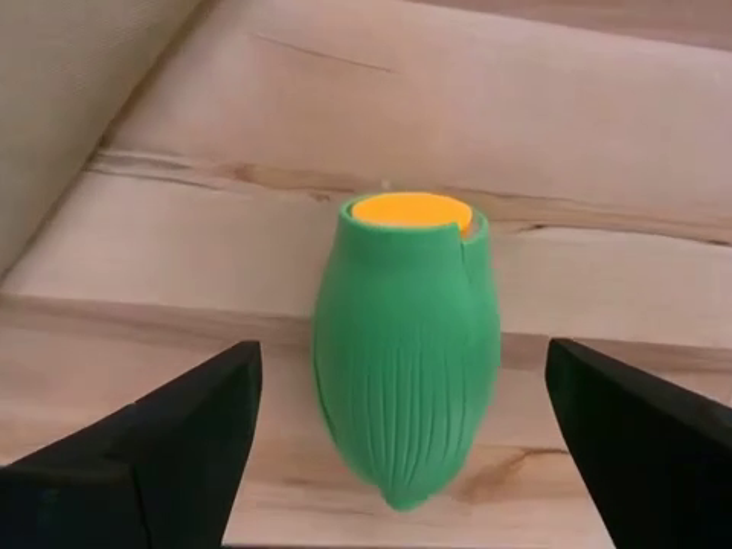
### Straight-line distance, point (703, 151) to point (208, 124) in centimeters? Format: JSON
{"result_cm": 14}

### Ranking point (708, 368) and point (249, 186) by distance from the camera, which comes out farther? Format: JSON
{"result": "point (708, 368)"}

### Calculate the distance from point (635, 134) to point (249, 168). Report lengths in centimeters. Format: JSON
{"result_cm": 11}

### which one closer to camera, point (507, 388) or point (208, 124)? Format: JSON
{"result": "point (208, 124)"}

